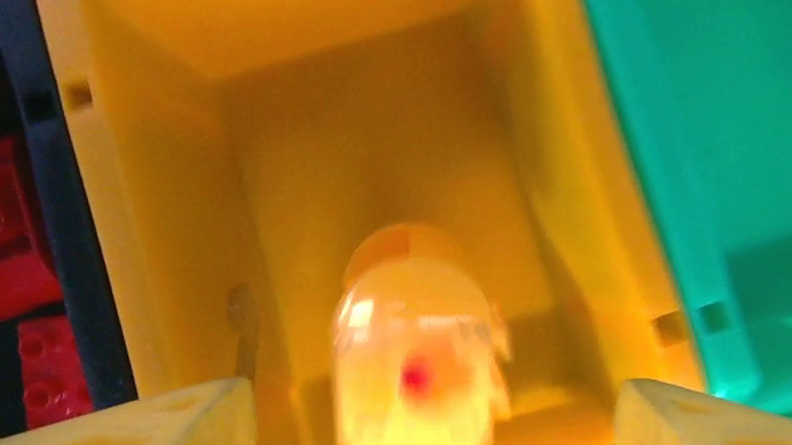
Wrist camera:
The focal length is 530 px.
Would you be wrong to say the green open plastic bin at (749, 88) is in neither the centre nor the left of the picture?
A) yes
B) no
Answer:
B
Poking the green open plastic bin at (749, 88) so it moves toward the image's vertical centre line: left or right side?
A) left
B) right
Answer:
B
